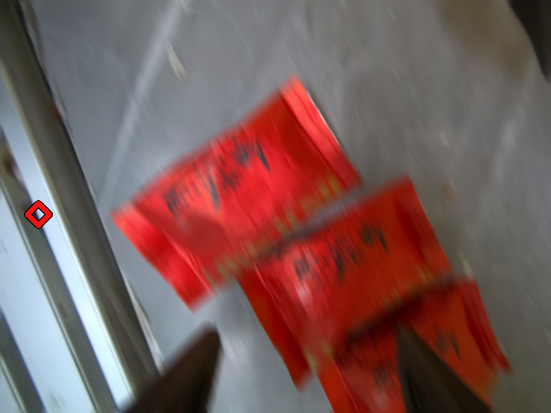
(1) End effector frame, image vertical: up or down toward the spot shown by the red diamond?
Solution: up
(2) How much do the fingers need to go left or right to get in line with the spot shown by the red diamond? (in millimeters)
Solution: left: 134
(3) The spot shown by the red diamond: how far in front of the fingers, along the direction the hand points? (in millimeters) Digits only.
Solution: 39
